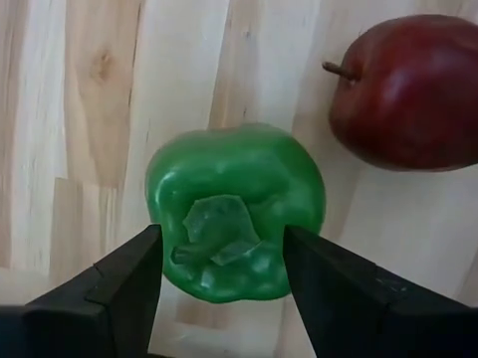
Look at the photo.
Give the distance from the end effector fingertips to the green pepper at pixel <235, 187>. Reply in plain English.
Distance from the fingertips to the green pepper at pixel <235, 187>: 0.8 in.

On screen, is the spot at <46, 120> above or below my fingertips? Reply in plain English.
In the picture, the spot at <46, 120> is above the fingertips.

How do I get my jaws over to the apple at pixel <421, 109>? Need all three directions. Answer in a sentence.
For the jaws to reach the apple at pixel <421, 109>, they need to travel 2.9 in right, 1.6 in up and 0.9 in forward.

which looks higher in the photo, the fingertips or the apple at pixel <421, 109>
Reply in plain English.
In the photo, the apple at pixel <421, 109> appears higher than the fingertips.

